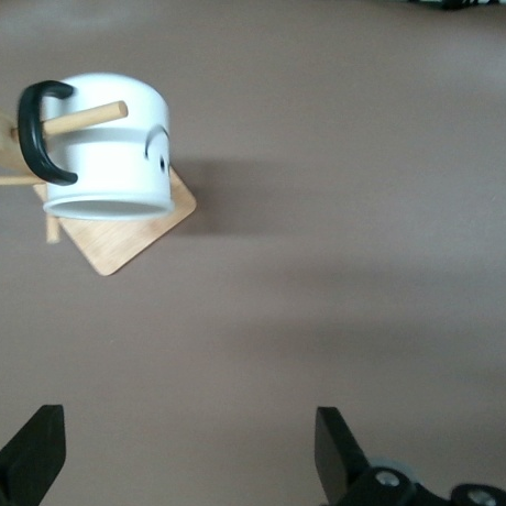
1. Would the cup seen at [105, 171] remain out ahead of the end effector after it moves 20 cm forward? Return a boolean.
False
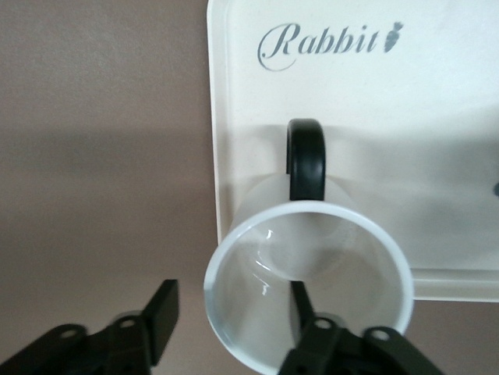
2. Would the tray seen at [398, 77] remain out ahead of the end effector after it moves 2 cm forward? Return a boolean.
True
